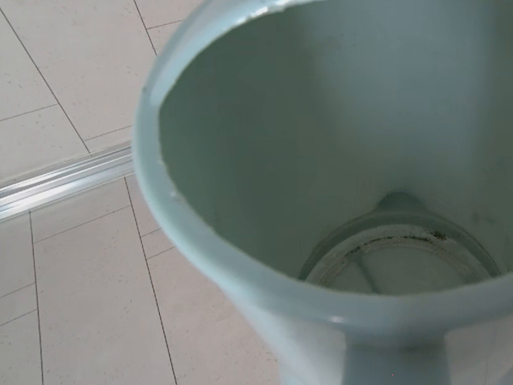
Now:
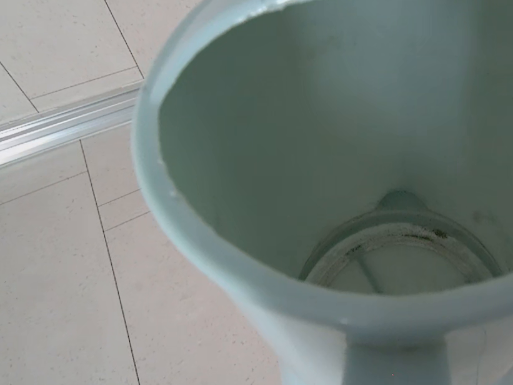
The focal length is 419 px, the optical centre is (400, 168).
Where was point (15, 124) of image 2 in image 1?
[69, 163]
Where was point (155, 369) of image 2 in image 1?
out of view
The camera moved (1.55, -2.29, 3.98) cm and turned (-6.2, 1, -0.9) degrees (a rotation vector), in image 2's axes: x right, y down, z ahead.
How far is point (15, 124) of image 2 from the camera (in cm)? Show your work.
In image 1: (69, 163)
Lens distortion: small
Without the rotation = (69, 163) rotated by (6.2, -1, 0.9) degrees = (55, 112)
Shift in x = 55 - 15 = 40 px
Pixels from centre = 55 - 400 = -345 px
Depth = (focal length × move right - pixels from centre × move ahead) / shift = (419 × 1.55 - (-345) × 3.98) / 40 = (649.45 - (-1373.1)) / 40 = 2022.55 / 40 = 50.6 cm
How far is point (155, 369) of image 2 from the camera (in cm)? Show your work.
In image 1: out of view, so can't triangulate
Depth ≈ 39.0 cm
